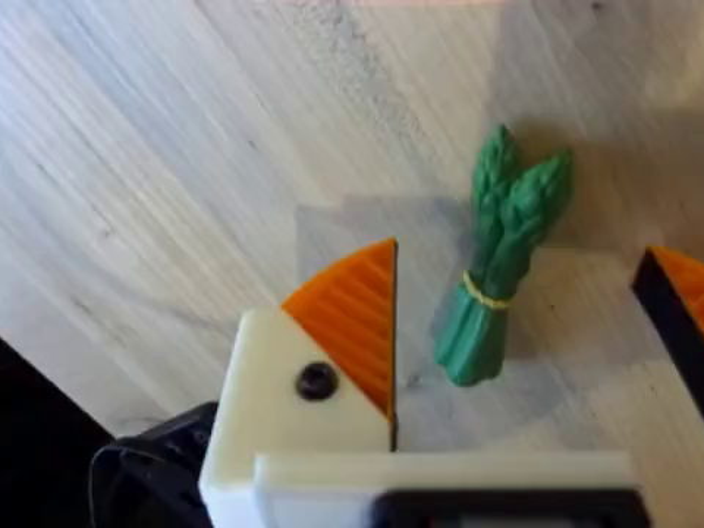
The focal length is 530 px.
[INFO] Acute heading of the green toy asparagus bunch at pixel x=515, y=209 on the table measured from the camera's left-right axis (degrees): 79°
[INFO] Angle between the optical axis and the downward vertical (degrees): 24°
